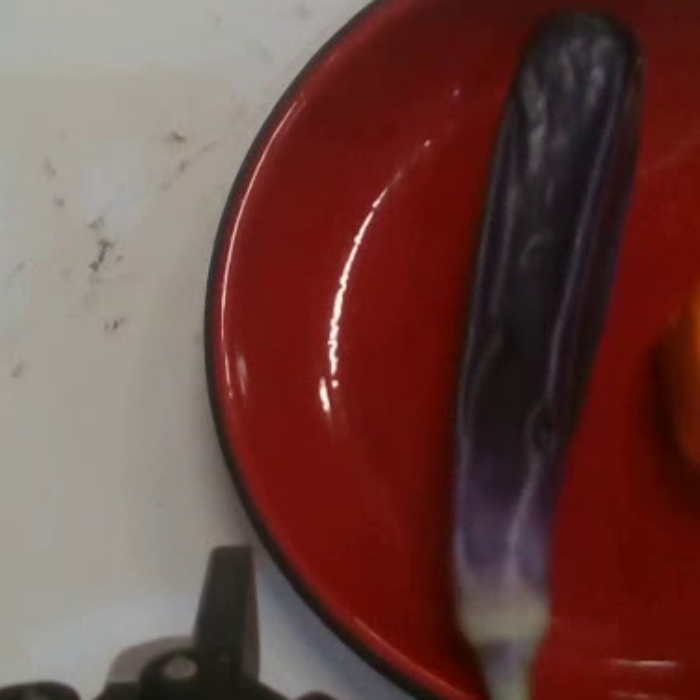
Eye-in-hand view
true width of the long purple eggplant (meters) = 0.03
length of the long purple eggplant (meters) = 0.18
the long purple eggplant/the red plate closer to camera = long purple eggplant
